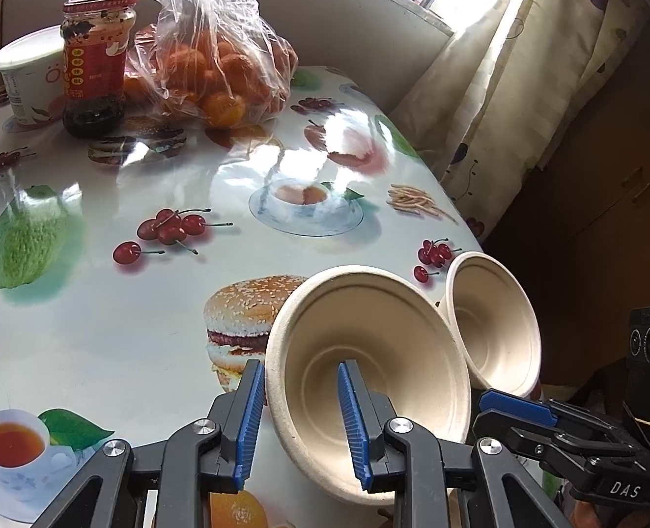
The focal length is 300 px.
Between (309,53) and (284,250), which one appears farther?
(309,53)

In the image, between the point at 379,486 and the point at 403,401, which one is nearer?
the point at 379,486

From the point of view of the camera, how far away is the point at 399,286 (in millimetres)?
178

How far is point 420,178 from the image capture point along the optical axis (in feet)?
1.172

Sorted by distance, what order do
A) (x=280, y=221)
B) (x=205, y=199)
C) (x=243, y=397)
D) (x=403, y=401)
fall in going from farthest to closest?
1. (x=280, y=221)
2. (x=205, y=199)
3. (x=403, y=401)
4. (x=243, y=397)

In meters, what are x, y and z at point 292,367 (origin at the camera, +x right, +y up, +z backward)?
(-0.016, -0.053, -0.147)

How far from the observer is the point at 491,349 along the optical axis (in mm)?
254

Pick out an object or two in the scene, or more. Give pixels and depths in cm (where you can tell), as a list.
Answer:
- larger bowl [495,326]: 26.1 cm
- white tub [28,78]
- red-lidded jar [97,61]
- curtain [507,81]: 35.7 cm

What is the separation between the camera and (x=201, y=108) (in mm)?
236

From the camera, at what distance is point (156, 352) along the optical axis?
0.142 m

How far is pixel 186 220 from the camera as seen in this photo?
0.196 metres

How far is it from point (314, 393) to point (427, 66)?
703 millimetres

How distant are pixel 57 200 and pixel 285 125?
24.8 cm

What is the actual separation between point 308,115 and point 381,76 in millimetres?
329

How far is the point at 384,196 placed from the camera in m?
0.314

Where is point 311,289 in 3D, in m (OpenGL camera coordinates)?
(-0.006, -0.012, -0.148)

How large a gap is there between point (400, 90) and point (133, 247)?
65.7cm

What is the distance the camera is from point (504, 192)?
471mm
